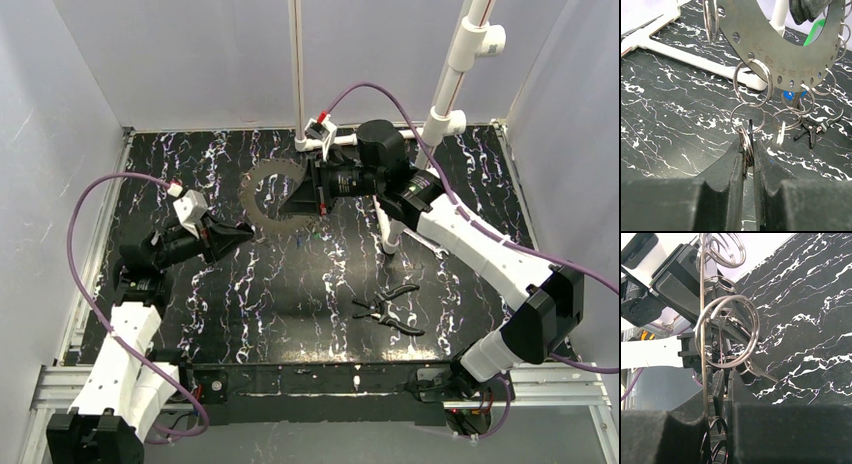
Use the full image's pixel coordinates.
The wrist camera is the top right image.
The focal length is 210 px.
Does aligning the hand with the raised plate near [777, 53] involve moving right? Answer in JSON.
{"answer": true}
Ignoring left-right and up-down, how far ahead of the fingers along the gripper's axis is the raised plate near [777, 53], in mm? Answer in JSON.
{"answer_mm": 11}
